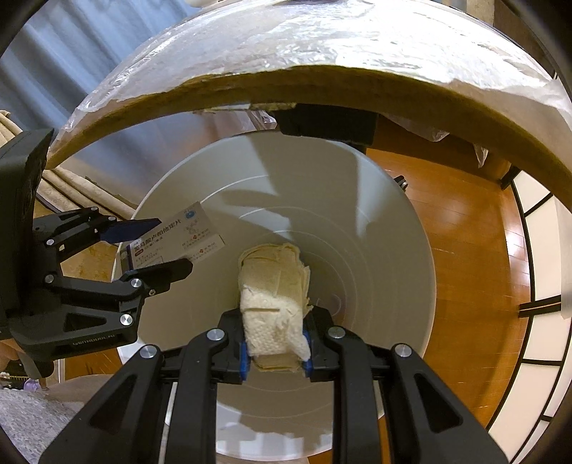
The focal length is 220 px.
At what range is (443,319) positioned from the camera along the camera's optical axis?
2.164ft

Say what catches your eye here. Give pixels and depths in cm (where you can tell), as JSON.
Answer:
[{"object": "floor", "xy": [464, 250], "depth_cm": 71.1}, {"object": "bin", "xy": [393, 250]}, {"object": "box", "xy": [175, 239], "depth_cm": 15.7}]

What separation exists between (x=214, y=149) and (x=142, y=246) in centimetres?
12.2

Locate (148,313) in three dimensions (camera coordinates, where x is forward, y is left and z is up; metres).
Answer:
(0.195, 0.134, -0.077)

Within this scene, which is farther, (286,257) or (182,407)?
(286,257)

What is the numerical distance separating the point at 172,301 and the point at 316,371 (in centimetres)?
21.4

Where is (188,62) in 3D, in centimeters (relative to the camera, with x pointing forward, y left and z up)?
(6.5, 3.7, 7.5)

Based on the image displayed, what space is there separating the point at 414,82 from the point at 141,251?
192 mm

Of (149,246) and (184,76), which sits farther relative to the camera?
(149,246)

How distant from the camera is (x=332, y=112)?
135mm

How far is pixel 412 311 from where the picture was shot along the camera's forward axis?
0.436 ft

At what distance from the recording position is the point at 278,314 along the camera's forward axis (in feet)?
0.25

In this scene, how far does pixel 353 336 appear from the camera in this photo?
7.2cm

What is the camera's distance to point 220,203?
0.24 metres

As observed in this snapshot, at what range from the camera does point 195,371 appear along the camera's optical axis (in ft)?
0.18

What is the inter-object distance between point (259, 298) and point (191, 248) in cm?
9.2

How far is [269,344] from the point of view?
0.07 metres

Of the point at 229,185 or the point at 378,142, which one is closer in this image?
the point at 229,185
